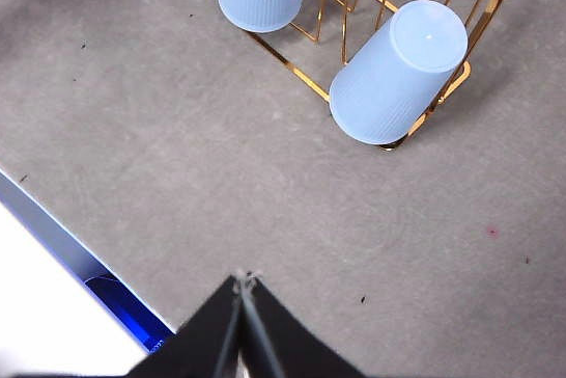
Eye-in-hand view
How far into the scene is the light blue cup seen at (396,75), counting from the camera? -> around 33.0cm
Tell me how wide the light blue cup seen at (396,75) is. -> around 6.6cm
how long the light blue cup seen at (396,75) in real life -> around 12.6cm
